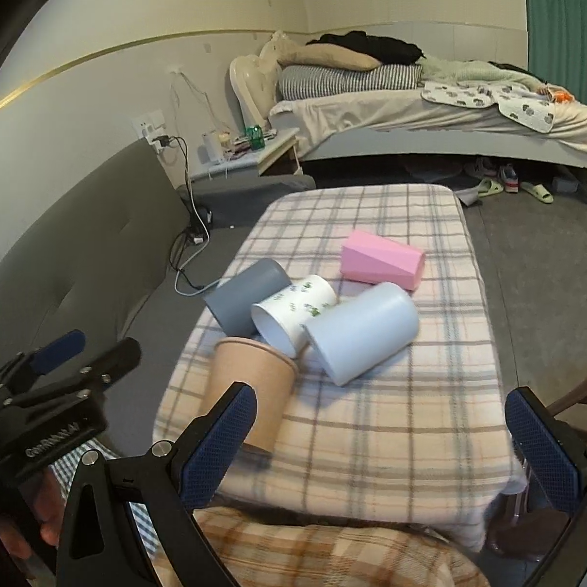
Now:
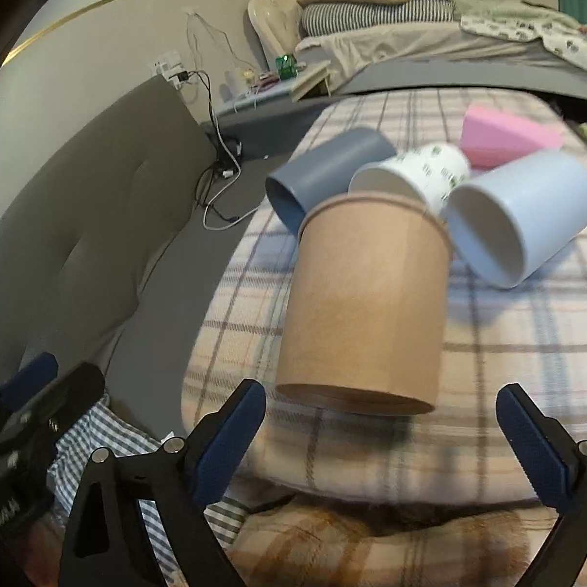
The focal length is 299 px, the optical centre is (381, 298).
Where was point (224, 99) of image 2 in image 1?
[201, 161]
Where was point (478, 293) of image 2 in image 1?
[325, 387]
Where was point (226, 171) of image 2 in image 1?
[197, 238]
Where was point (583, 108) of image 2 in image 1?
[540, 168]
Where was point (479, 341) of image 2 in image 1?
[317, 418]
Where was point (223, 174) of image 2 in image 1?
[194, 240]
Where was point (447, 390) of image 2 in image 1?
[292, 444]
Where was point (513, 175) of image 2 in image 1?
[336, 317]
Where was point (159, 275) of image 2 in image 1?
[136, 328]
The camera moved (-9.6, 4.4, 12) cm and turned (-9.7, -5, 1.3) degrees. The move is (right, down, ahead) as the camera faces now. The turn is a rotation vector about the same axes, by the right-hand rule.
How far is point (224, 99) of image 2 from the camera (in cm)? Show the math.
Match in image 1: (201, 161)
Lens distortion: too large to triangulate
Estimated depth ≈ 96.3 cm
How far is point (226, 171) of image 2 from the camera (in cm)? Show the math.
Match in image 1: (197, 238)
Lens distortion: too large to triangulate
Estimated depth ≈ 80.0 cm
